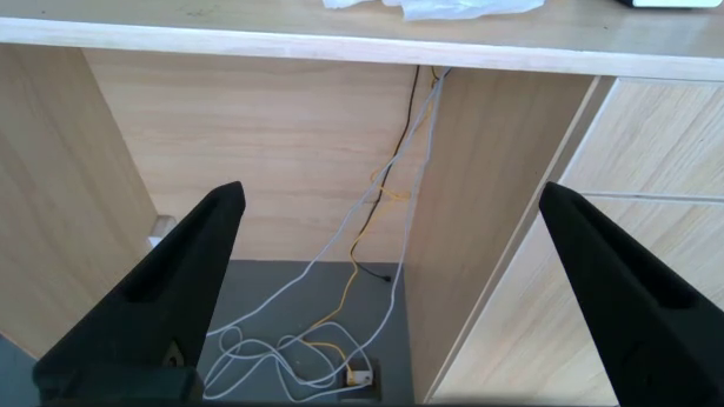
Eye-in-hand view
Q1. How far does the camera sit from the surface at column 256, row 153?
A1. Depth: 98.6 centimetres.

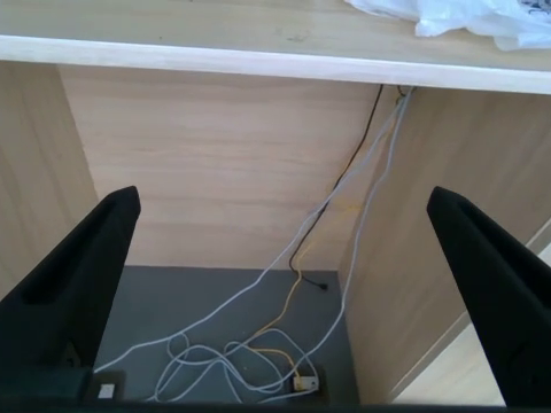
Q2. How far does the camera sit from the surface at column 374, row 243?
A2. Depth: 100.0 centimetres.

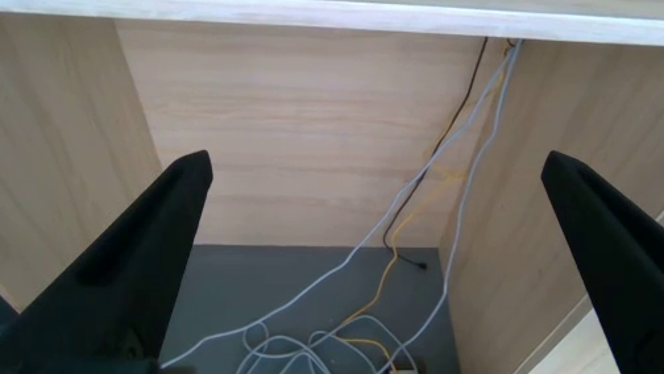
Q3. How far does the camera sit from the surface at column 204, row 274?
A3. Depth: 122.6 centimetres.

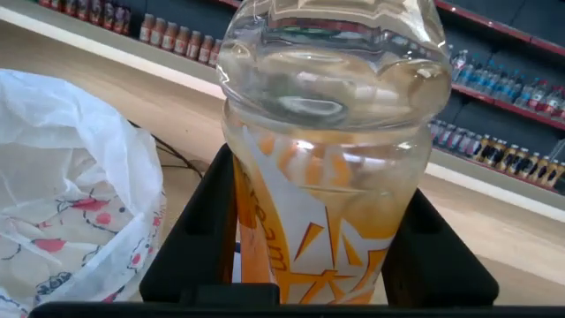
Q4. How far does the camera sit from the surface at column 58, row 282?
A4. Depth: 27.9 centimetres.

